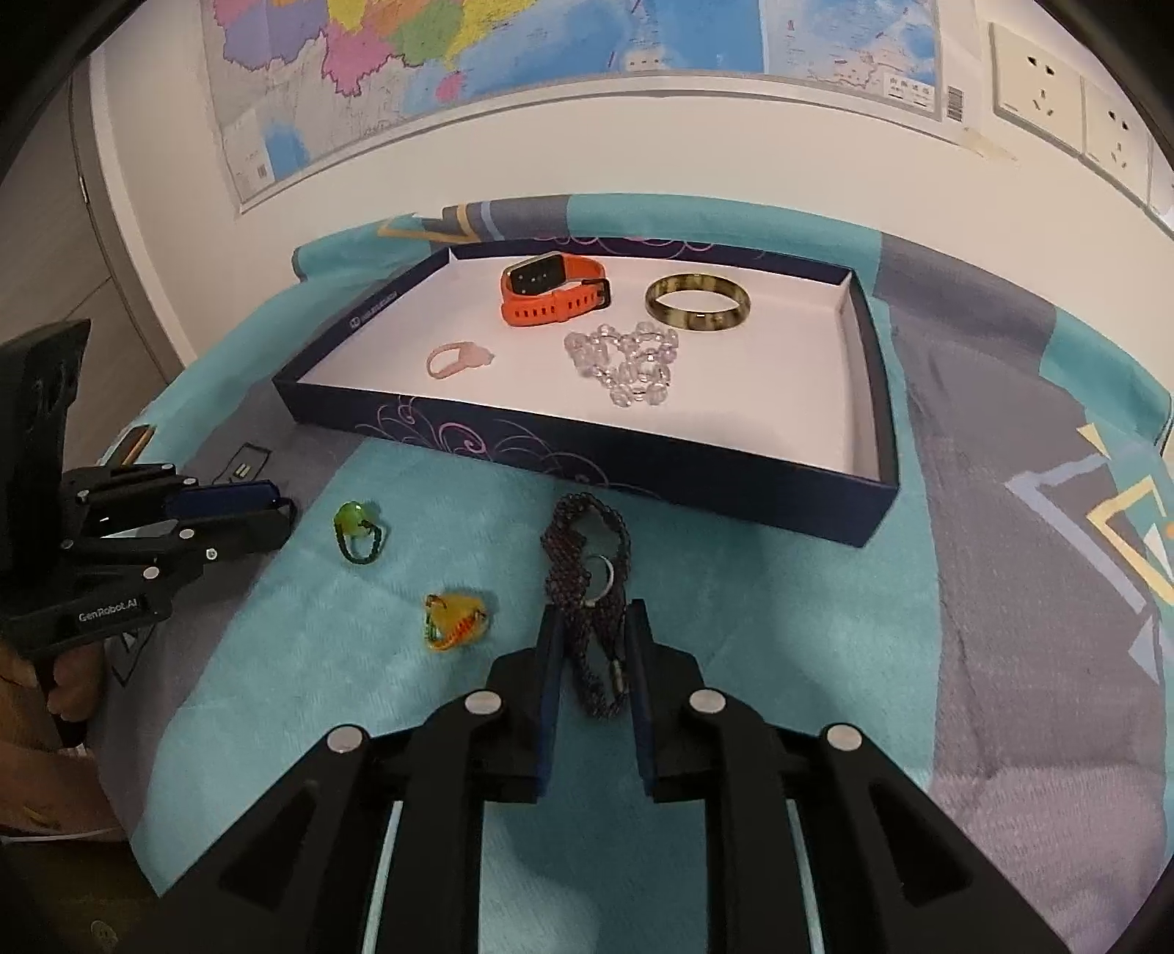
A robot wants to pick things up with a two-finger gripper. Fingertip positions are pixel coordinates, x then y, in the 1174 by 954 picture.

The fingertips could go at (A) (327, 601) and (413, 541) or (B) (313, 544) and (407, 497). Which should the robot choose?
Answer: B

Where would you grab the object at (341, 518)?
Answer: [[296, 560], [424, 485]]

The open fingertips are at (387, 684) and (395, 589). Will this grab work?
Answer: No

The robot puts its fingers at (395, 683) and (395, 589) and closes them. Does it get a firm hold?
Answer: No

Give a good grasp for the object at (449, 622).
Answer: [[442, 702], [473, 560]]

